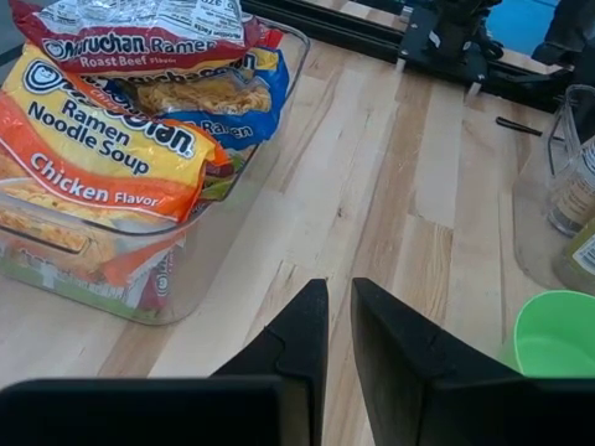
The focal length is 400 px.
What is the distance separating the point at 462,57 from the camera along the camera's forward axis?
1.813 ft

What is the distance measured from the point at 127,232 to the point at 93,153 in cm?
4.8

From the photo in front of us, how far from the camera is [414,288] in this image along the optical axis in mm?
314

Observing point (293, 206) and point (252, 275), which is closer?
point (252, 275)

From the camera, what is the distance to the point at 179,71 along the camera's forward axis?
0.241 metres

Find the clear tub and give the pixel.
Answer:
(94, 268)

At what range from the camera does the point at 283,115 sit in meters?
0.442

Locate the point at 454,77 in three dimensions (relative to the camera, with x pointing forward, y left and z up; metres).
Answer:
(0.544, -0.215, 0.199)

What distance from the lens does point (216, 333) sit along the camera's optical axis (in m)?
0.265

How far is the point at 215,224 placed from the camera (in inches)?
12.82

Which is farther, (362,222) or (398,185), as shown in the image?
(398,185)

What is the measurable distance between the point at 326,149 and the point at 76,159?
9.82 inches

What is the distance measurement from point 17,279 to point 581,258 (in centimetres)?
41.8

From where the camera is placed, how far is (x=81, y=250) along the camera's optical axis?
21.6 cm

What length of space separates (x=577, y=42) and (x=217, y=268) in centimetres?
45.9

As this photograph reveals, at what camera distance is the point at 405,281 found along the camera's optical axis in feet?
1.041

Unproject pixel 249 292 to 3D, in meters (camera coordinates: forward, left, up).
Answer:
(0.289, 0.034, -0.050)

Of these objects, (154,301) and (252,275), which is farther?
(252,275)
